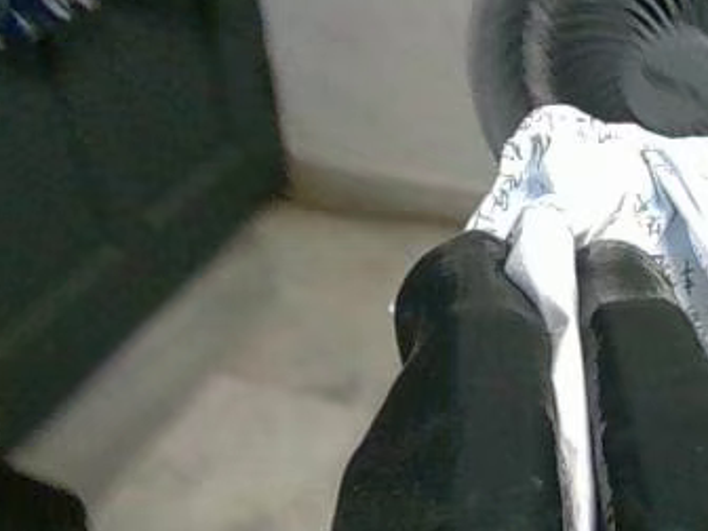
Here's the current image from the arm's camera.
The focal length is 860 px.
(1) What's the camera depth reading for the crumpled white paper at (683,245), in millimeters? Just the number.
Solution: 103
(2) Would pixel (700,173) be farther from the viewpoint than pixel (49,7)? (Y/N)
Solution: N
(3) Range to pixel (599,70), in millimeters? Just the number.
Solution: 512
(4) I'd like the distance from the camera to pixel (694,76). (in millimeters) Just the number.
Solution: 477
